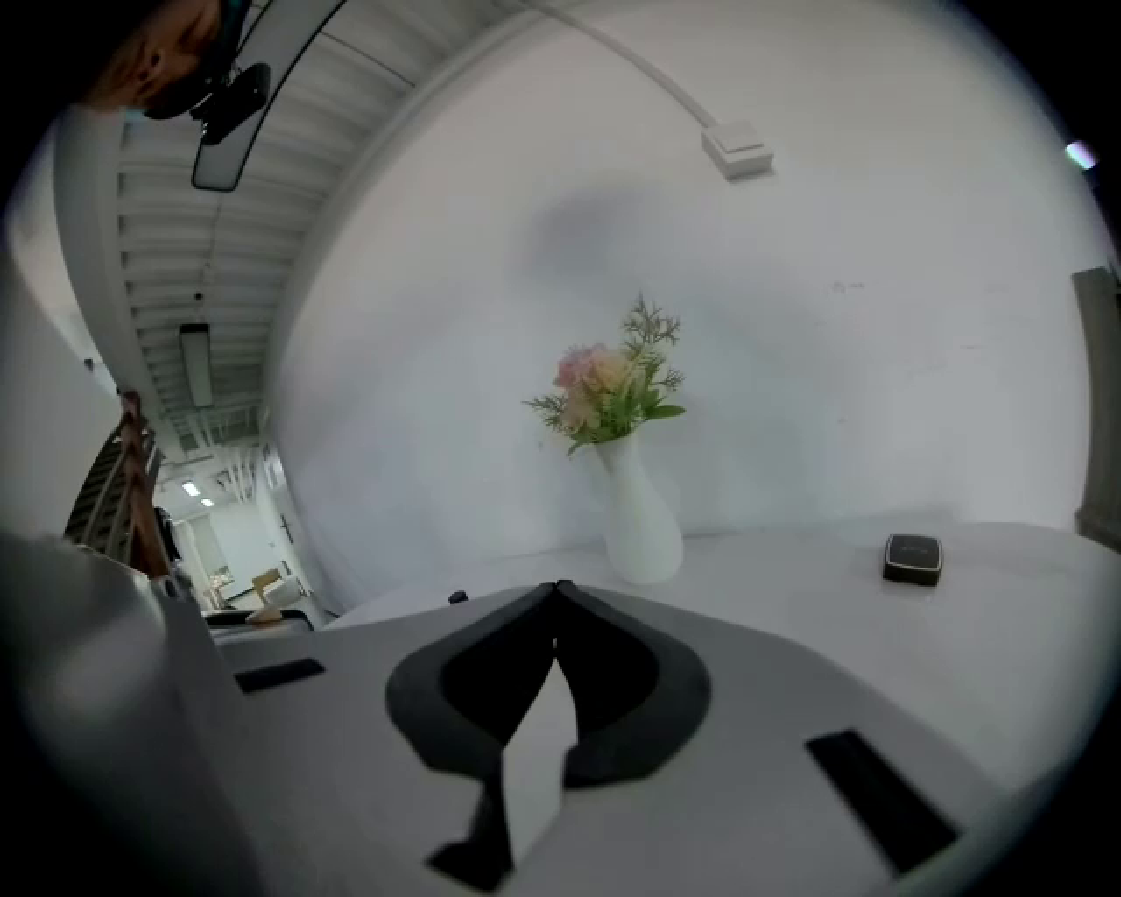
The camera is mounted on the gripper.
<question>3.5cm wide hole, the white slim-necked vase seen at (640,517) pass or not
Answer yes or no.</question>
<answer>no</answer>
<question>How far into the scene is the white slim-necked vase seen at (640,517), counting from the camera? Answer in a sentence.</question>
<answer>In camera coordinates, the white slim-necked vase seen at (640,517) has a depth of 30.7cm.</answer>
